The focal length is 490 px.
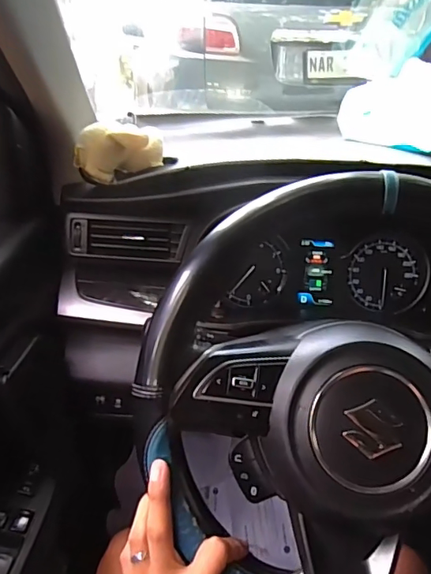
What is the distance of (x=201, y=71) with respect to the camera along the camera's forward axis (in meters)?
2.456

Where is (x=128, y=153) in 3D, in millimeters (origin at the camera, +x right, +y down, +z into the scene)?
(-105, -161, 597)

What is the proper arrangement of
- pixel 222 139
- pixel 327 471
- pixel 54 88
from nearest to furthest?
1. pixel 327 471
2. pixel 54 88
3. pixel 222 139

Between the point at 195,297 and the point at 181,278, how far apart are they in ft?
0.063

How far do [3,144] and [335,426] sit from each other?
43.4 cm

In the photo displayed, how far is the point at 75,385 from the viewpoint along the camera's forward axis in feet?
1.947

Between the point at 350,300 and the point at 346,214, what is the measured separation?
0.117 meters

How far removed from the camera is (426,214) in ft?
2.114

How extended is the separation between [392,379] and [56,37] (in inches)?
16.82

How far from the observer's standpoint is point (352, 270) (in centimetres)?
66.9

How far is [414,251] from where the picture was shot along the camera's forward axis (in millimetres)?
657

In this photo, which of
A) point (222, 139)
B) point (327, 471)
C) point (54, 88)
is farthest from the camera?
point (222, 139)

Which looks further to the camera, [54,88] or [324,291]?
[324,291]

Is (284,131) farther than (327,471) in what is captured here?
Yes

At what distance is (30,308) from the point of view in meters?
0.550

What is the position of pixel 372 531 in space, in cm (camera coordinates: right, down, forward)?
(12.5, 19.5, 39.4)

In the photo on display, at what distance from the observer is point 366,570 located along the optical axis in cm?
38.4

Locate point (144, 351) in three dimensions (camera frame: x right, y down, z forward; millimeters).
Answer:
(-55, 50, 390)

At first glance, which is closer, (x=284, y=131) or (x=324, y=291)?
(x=324, y=291)

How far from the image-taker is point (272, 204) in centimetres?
40.2

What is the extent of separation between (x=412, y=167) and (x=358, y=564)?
48.8cm

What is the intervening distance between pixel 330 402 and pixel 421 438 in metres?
0.073

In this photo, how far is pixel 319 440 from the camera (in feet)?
1.238
